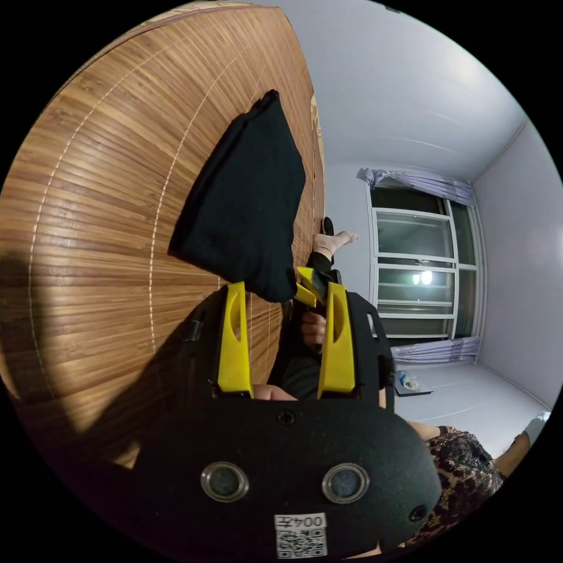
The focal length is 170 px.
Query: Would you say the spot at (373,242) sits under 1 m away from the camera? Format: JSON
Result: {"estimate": false}
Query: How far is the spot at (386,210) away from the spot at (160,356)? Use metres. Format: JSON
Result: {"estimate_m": 3.12}
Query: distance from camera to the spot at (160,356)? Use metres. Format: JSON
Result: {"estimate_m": 0.09}
